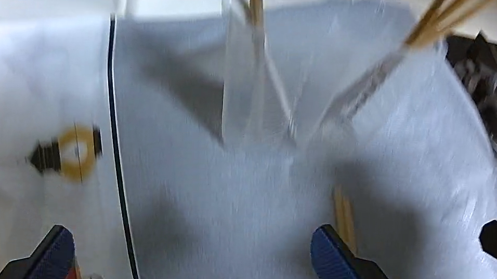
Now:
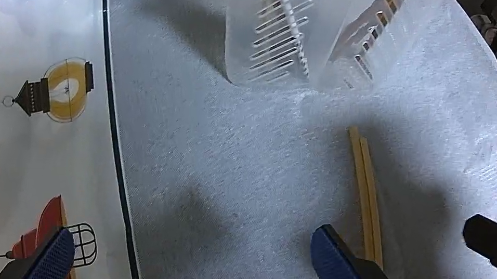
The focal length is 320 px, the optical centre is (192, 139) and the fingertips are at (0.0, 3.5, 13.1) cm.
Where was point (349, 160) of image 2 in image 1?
[333, 218]
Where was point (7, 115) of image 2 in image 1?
[20, 174]
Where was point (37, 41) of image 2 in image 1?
[47, 103]
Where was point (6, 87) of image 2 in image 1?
[19, 147]
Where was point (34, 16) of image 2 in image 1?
[44, 78]
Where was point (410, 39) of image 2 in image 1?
[397, 100]
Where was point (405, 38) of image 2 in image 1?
[392, 99]
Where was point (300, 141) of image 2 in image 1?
[289, 202]
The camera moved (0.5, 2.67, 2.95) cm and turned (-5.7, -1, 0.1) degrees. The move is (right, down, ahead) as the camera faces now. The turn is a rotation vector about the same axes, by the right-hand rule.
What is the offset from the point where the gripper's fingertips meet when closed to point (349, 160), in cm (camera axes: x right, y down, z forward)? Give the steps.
Same point in image 1: (333, 218)
Lens distortion: too large to triangulate
Estimated depth ≈ 23.2 cm
Right of the camera ≈ 12.4 cm
Down from the camera ≈ 1.6 cm
From the fingertips = (right, down, depth) − fingertips = (12.4, 1.6, 23.2) − (0.0, 3.5, 13.1) = (12.4, -1.9, 10.1) cm
Is that point where the fingertips would close? no
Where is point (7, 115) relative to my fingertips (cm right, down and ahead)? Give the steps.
Same point in image 1: (20, 174)
Lens distortion: too large to triangulate
Estimated depth ≈ 24.5 cm
Right of the camera ≈ -16.2 cm
Down from the camera ≈ -2.1 cm
From the fingertips = (right, down, depth) − fingertips = (-16.2, -2.1, 24.5) − (0.0, 3.5, 13.1) = (-16.2, -5.6, 11.4) cm
Is that point where the fingertips would close? no
